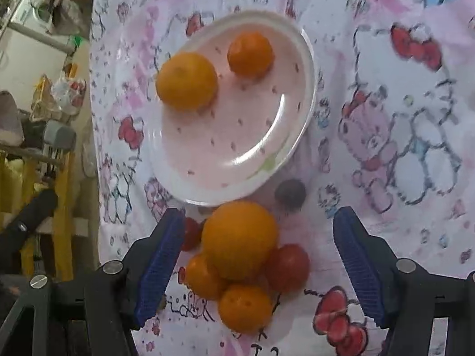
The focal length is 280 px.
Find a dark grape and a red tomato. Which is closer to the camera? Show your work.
Dark grape: at (289, 193), depth ~ 21.3 cm
Red tomato: at (287, 267), depth ~ 18.2 cm
Comparison: 18.2 < 21.3
Closer: red tomato
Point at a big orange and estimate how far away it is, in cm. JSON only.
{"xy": [239, 240], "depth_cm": 18.2}
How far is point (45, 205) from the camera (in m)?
0.15
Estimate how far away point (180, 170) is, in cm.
26.7
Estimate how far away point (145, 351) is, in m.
0.23
